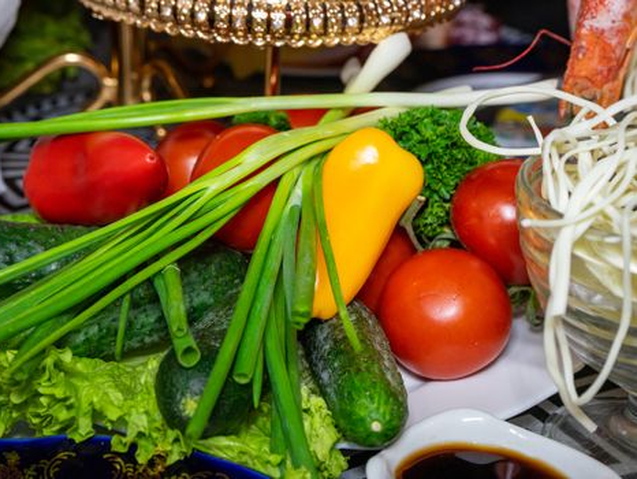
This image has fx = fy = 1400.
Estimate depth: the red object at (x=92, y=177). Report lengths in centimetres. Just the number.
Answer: 75.0
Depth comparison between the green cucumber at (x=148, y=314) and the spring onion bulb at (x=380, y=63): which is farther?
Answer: spring onion bulb
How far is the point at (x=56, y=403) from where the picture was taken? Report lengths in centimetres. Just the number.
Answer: 62.7
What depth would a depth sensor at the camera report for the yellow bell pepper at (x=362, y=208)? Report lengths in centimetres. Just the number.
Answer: 69.8
